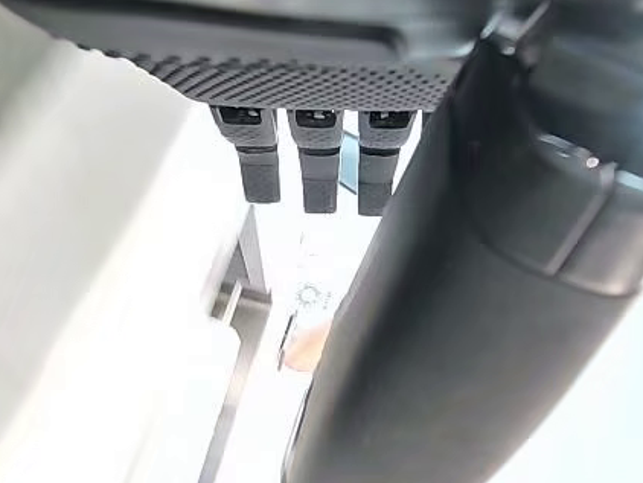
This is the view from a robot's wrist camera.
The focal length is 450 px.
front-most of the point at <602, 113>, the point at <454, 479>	point at <602, 113>
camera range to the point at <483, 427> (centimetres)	6.0
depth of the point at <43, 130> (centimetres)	15.2
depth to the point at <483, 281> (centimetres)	5.0
